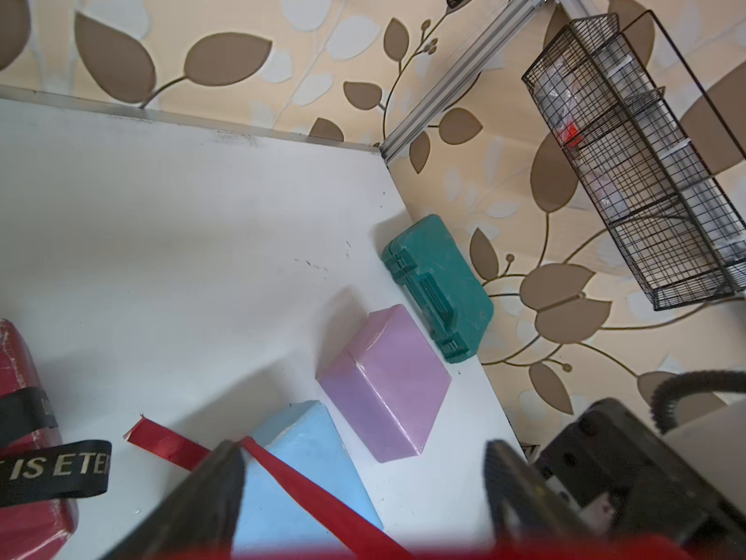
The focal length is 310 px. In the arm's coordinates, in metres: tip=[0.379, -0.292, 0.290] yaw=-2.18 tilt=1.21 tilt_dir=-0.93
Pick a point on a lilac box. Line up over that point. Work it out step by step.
Lilac box: at (386, 380)
Spot straight below the gripper: (161, 497)
Gap right in the image: about 0.184 m
Gap up in the image: about 0.111 m
Image right, in the arm's axes = (cos(yaw), sin(yaw)) = (cos(-2.18), sin(-2.18)) = (-0.572, -0.820)
Image up, in the arm's axes = (-sin(yaw), cos(yaw)) = (0.820, -0.572)
Move = gap right * image right + gap up * image up = 0.184 * (-0.572, -0.820) + 0.111 * (0.820, -0.572) = (-0.014, -0.214) m
Goal = tip + move = (0.379, -0.292) + (-0.014, -0.214) = (0.365, -0.506) m
Distance to move = sqrt((-0.014)^2 + (-0.214)^2) = 0.214 m
Already lined up (within 0.02 m)? 0.214 >= 0.02, so no
